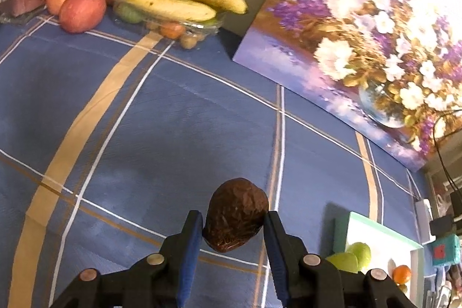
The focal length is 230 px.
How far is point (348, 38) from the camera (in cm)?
29.8
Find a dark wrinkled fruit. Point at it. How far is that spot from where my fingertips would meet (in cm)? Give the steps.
Where the fingertips would meet: pixel (229, 215), depth: about 13.1 cm
Dark wrinkled fruit: pixel (240, 206), depth: about 11.3 cm
Forward = object depth - fingertip depth = 11.3 - 13.1 = -1.8 cm
Right of the fingertips: about 0.6 cm
Down from the fingertips: about -1.0 cm
Total distance = sqrt(forward^2 + right^2 + down^2) = sqrt((-1.8)^2 + 0.6^2 + (-1.0)^2) = 2.1 cm
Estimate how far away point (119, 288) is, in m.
0.061
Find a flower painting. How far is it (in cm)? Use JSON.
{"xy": [350, 29], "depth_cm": 28.5}
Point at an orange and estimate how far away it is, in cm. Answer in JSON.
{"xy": [402, 274], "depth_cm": 26.6}
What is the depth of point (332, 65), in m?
0.337
